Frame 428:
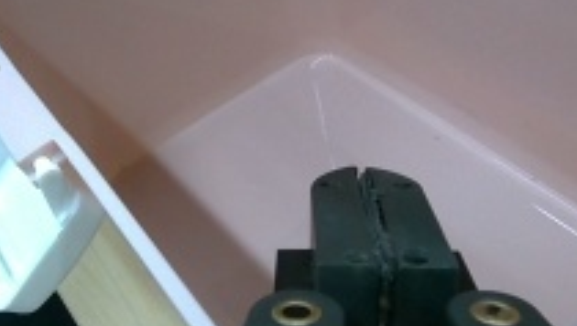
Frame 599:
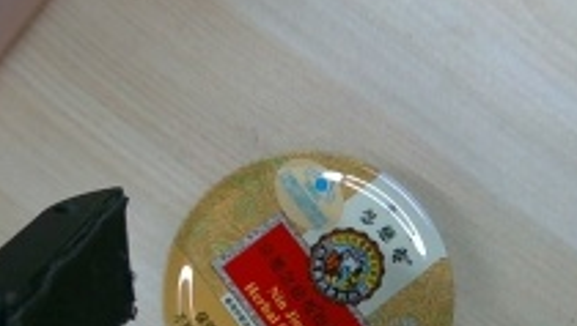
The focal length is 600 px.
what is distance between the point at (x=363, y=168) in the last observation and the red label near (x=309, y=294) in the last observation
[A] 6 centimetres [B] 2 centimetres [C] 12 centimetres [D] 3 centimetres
D
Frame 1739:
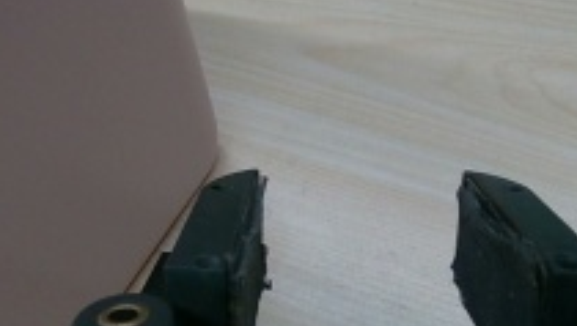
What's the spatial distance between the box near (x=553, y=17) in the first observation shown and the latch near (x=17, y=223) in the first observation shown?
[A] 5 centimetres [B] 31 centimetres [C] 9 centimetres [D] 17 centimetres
D
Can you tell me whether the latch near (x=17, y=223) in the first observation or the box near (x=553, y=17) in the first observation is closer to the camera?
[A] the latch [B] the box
A
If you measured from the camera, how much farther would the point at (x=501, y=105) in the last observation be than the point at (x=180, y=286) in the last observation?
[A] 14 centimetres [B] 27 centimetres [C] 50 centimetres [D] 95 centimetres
A
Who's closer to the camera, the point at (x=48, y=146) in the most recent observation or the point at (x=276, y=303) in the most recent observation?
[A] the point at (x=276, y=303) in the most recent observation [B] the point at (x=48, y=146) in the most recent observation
B
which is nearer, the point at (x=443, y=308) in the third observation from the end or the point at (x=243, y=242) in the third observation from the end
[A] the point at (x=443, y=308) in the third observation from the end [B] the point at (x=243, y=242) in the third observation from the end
A
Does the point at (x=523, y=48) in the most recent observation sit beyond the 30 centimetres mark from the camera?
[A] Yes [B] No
B
